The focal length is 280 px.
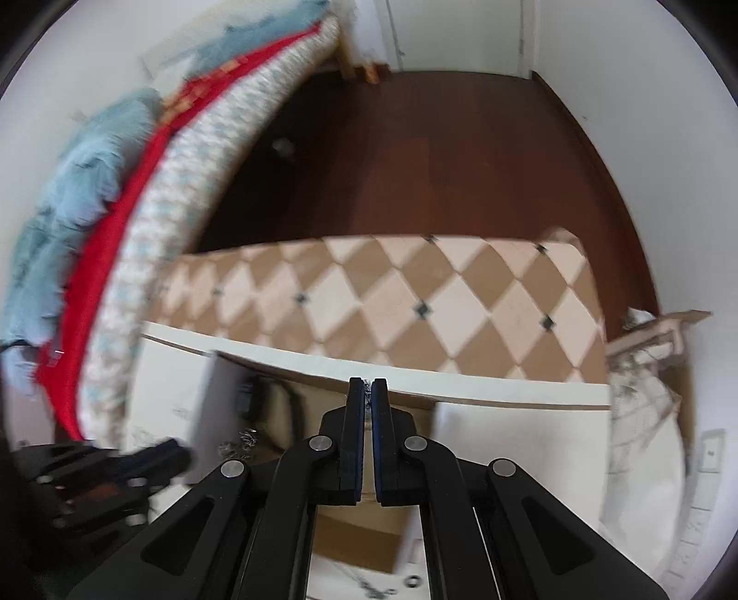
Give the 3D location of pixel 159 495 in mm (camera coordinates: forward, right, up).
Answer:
(227, -259, -228)

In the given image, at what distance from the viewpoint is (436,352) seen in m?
0.239

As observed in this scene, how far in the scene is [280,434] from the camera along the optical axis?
23.5 centimetres

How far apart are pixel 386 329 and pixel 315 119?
4.765 ft

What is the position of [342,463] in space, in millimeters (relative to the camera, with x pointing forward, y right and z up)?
(76, -7, -44)

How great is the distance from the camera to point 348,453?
0.079 metres

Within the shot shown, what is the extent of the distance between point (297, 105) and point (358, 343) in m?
1.758

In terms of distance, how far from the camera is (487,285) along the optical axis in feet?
0.825

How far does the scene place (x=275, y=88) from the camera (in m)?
0.643

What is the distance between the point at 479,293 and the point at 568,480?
19.7 cm

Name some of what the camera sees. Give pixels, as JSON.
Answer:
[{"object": "small ring", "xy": [412, 580]}]

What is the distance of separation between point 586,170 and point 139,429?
5.033 feet

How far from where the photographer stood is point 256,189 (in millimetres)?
1074

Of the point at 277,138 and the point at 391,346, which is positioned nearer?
the point at 391,346

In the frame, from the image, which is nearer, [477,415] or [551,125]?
[477,415]

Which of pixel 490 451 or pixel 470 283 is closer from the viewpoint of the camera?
pixel 490 451

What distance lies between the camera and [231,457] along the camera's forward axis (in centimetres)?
22.2

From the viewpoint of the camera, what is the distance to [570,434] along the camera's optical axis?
0.185 m
